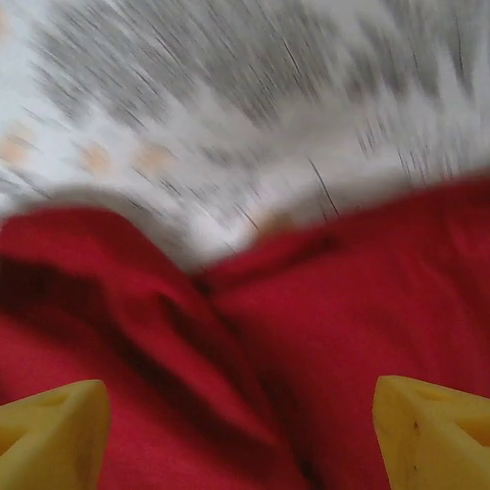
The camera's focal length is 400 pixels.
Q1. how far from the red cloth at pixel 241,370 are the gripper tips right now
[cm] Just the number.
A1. 7.6

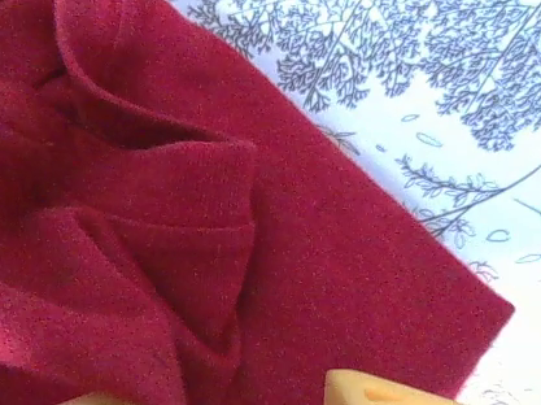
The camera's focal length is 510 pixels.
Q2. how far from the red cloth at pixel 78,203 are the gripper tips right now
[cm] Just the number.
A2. 7.2

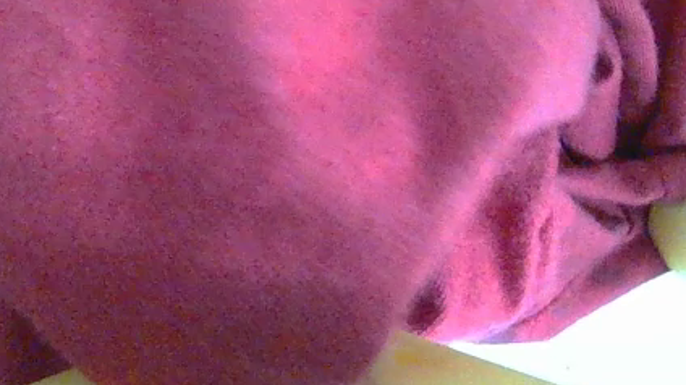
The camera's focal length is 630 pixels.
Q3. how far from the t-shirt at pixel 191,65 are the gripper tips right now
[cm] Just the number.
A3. 4.7

